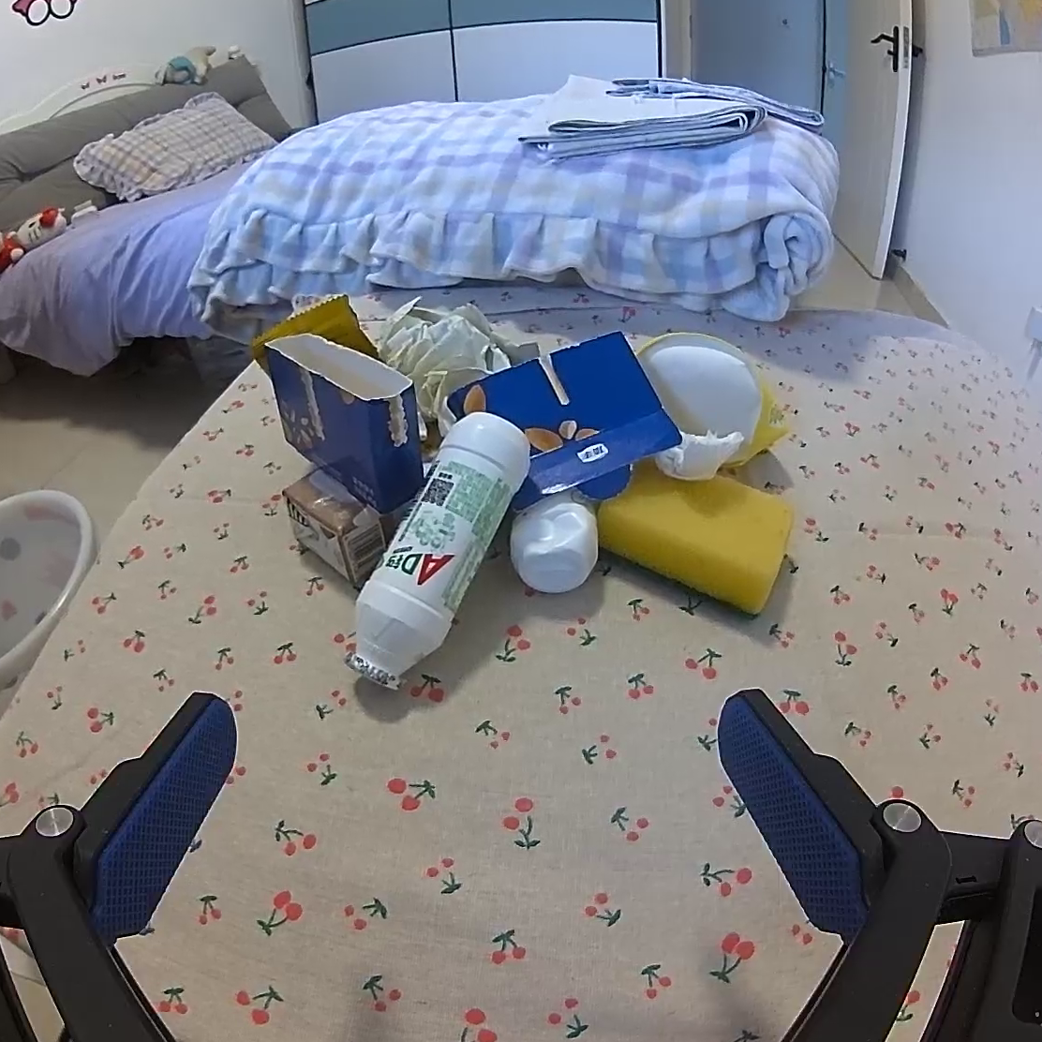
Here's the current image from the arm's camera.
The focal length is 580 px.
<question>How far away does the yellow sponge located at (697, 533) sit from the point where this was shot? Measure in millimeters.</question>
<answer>241 mm</answer>
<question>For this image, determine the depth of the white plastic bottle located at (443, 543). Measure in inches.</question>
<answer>8.6 in</answer>
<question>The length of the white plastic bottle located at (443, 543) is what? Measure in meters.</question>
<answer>0.115 m</answer>
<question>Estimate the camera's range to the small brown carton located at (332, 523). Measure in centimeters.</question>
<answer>25.2 cm</answer>
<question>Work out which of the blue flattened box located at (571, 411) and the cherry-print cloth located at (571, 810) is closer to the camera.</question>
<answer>the cherry-print cloth</answer>
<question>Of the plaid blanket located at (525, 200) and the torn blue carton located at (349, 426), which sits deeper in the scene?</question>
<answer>the plaid blanket</answer>
